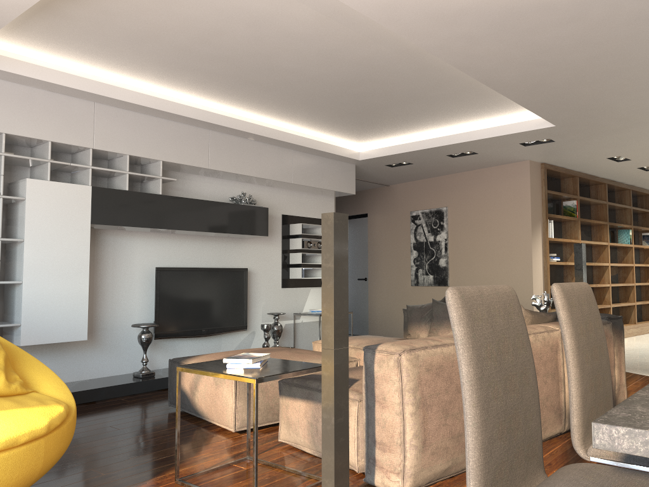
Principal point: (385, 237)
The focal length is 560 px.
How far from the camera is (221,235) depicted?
236 inches

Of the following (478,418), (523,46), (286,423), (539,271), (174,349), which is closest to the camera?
(478,418)

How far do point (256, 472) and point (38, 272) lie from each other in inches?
118

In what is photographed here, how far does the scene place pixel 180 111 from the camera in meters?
5.15

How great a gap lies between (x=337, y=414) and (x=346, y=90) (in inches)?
136

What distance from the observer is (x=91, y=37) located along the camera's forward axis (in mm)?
3912

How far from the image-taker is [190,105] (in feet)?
17.6

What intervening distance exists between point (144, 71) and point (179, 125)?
33.2 inches

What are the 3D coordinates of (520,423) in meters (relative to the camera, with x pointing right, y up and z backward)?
(0.35, -0.48, -1.45)

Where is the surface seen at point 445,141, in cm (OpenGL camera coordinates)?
(68, 111, -641)

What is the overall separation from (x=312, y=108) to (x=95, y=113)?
195 cm

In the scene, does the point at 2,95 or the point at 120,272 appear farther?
the point at 120,272

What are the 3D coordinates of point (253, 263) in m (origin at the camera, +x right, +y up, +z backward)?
(-1.54, -0.30, -6.48)

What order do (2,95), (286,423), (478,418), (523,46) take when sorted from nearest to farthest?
(478,418) < (286,423) < (523,46) < (2,95)

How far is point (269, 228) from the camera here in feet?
22.0

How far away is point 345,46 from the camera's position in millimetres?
4107

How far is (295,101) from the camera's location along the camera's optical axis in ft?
17.6

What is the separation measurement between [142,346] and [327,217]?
347 centimetres

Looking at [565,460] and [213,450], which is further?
[213,450]

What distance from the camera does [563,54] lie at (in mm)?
3818

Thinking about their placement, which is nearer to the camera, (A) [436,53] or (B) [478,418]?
(B) [478,418]

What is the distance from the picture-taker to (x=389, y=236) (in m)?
9.12

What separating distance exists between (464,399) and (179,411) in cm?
193
